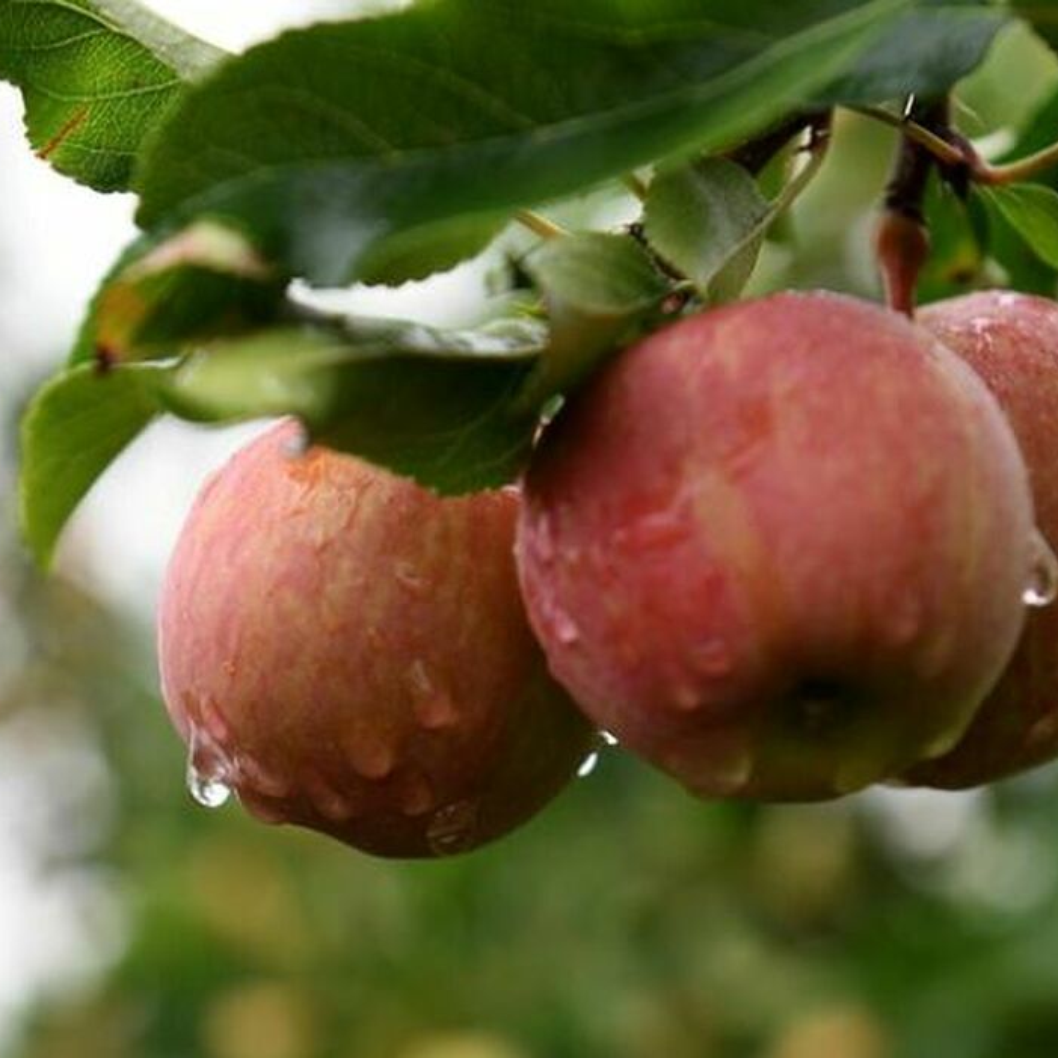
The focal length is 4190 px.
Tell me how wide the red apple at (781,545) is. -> 7 cm.
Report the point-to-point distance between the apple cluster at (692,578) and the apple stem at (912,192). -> 12 cm.
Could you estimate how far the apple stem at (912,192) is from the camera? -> 69 cm.
